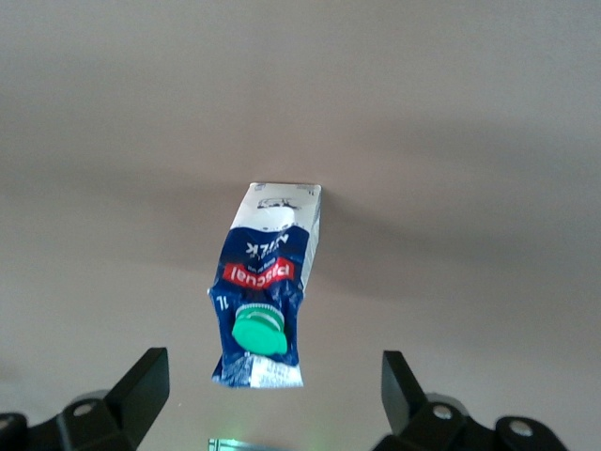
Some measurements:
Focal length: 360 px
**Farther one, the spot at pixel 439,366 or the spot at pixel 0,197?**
the spot at pixel 439,366

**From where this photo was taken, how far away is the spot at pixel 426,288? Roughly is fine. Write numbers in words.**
forty-three centimetres

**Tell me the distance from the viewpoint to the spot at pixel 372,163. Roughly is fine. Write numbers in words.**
thirty-seven centimetres

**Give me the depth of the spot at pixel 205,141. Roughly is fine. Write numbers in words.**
thirty-seven centimetres

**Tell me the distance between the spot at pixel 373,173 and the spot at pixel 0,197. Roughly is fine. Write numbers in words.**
forty-two centimetres

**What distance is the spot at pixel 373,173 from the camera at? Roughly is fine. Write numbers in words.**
thirty-seven centimetres

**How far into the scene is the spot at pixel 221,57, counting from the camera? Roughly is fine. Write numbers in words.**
thirty-three centimetres

